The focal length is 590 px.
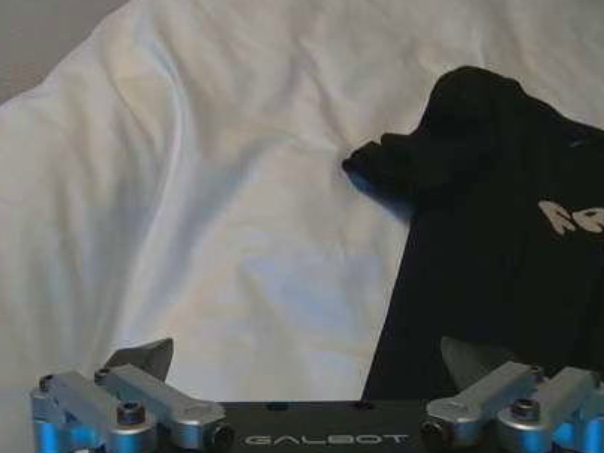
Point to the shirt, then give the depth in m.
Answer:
(573,281), 0.455 m

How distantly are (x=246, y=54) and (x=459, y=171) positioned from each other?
238 millimetres

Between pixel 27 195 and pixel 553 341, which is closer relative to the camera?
pixel 27 195

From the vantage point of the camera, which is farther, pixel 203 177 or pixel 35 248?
pixel 203 177

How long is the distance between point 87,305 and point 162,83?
231 millimetres

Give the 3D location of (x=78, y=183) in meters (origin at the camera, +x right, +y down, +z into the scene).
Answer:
(-0.141, -0.027, 0.366)

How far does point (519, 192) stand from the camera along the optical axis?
52.2cm

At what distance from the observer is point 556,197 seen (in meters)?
0.543

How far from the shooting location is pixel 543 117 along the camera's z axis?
2.188 feet

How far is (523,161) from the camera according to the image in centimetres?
56.6

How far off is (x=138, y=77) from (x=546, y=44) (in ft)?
2.237

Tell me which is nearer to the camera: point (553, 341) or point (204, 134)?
point (553, 341)

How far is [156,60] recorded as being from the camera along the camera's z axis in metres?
0.517

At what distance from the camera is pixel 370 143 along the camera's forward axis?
0.500 m

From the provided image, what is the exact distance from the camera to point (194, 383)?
322 millimetres

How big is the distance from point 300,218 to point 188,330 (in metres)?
0.123

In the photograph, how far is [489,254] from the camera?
44.1 centimetres

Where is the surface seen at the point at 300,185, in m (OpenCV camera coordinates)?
(-0.001, -0.032, 0.456)
